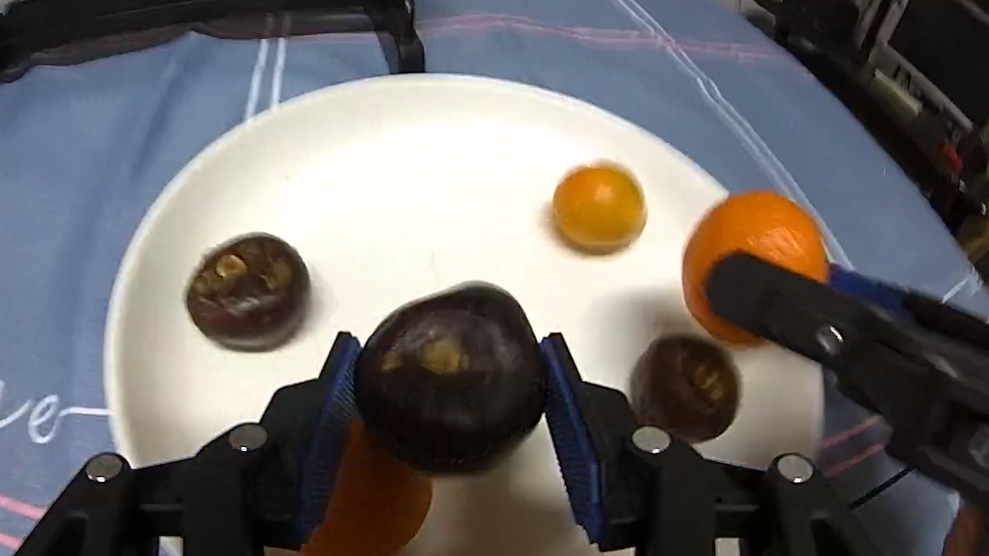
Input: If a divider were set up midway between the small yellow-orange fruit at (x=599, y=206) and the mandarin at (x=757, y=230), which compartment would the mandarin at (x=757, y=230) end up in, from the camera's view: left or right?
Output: right
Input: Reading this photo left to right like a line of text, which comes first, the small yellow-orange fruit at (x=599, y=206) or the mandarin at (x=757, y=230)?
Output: the small yellow-orange fruit
